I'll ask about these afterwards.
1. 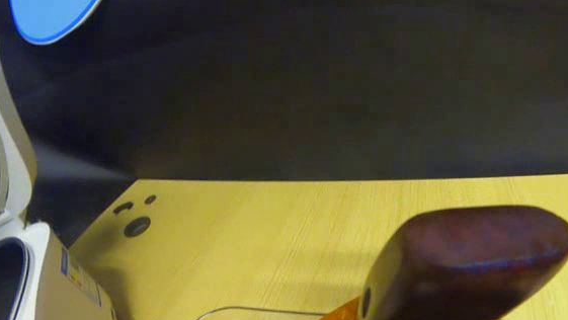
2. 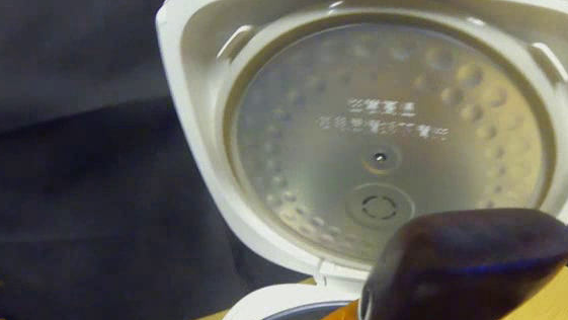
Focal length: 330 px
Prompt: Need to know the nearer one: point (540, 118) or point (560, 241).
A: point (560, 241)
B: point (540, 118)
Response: A

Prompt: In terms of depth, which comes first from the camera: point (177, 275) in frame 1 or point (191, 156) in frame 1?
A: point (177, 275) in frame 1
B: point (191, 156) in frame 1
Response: A

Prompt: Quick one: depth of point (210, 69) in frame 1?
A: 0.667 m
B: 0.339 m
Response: B

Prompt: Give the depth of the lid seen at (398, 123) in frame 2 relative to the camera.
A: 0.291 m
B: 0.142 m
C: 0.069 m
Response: B

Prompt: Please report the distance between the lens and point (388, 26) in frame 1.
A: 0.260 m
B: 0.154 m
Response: A

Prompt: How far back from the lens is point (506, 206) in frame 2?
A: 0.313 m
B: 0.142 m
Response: B

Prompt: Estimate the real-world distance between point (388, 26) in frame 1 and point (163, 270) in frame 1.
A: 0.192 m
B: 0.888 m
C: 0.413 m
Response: C

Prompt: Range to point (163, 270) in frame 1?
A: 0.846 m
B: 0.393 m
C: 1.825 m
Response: B

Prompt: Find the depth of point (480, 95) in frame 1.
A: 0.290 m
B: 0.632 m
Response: A

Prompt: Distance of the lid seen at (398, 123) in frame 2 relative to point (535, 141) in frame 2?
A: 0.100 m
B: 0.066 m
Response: B

